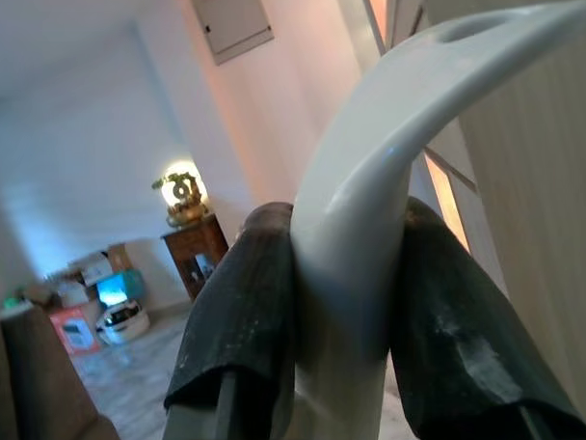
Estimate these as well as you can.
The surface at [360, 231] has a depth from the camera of 0.062 m.
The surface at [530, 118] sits 0.570 m from the camera.
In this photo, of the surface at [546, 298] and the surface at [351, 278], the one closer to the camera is the surface at [351, 278].
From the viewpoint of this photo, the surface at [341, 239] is 0.063 m away.
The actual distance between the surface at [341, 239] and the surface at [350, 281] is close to 0.008 m.
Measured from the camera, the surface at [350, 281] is 0.065 m away.
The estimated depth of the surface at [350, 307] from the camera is 0.068 m.
